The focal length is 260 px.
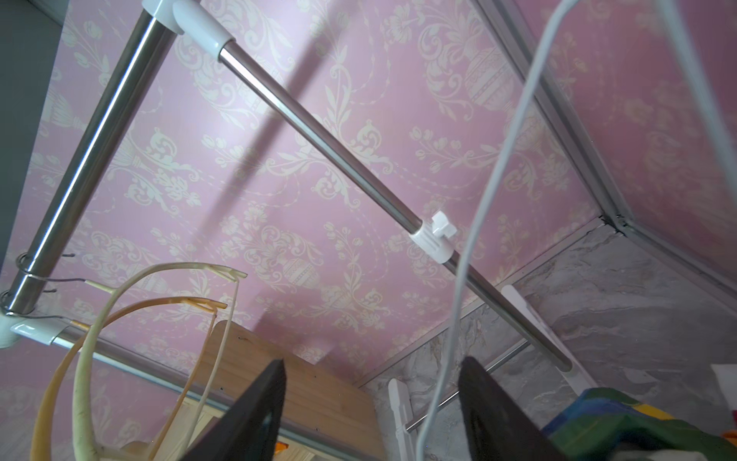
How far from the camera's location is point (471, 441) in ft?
0.28

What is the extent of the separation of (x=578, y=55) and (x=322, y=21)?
364 millimetres

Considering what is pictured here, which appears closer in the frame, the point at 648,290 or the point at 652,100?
the point at 652,100

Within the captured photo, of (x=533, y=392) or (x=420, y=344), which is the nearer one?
(x=533, y=392)

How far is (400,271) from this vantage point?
2.131 feet

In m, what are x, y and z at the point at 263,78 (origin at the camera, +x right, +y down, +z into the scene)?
(-0.088, -0.114, 0.215)

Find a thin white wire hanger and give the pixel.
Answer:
[498, 160]

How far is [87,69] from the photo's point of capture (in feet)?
1.39

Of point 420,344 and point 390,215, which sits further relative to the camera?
point 420,344

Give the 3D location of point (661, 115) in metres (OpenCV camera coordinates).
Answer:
(0.340, -0.119, 0.299)

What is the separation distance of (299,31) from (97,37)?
31.5 cm

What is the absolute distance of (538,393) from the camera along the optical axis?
467 millimetres

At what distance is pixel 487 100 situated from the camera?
46.0 cm

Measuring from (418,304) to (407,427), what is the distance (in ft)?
0.86

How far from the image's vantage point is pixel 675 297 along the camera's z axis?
1.321ft

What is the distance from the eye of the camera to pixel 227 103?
0.46 m

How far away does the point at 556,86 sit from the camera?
422mm

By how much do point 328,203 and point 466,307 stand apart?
1.474 feet
